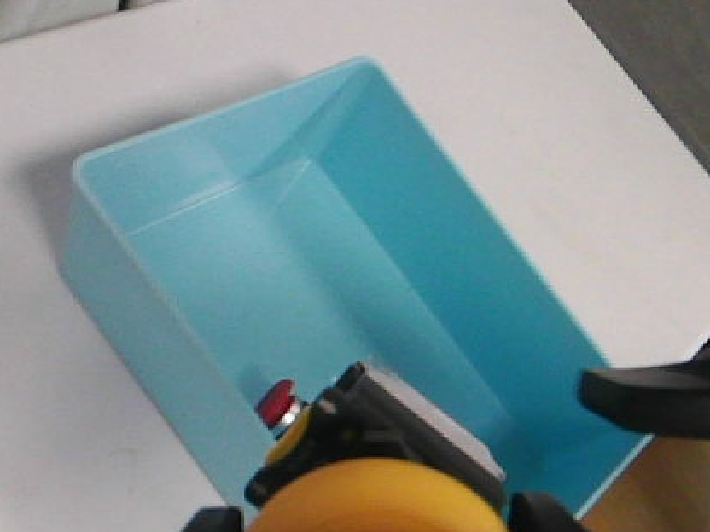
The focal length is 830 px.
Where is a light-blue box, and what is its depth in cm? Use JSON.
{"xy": [285, 234], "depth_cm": 60.0}
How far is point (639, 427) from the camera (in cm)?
13.2
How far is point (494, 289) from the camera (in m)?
0.59
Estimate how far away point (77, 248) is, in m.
0.47
